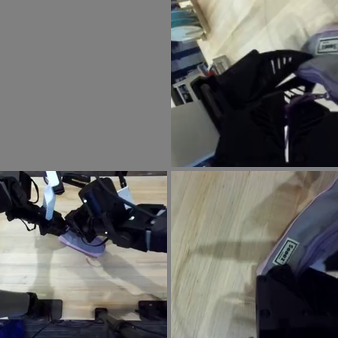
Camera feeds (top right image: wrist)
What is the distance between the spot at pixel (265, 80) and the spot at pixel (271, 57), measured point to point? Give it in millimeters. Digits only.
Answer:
25
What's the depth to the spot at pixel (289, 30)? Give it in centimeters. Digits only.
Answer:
36
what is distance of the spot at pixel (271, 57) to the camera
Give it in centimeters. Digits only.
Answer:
23
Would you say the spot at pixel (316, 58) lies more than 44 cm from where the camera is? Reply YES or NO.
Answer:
NO
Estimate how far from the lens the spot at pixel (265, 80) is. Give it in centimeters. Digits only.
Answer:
23
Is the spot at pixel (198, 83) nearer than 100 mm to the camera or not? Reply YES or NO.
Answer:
NO
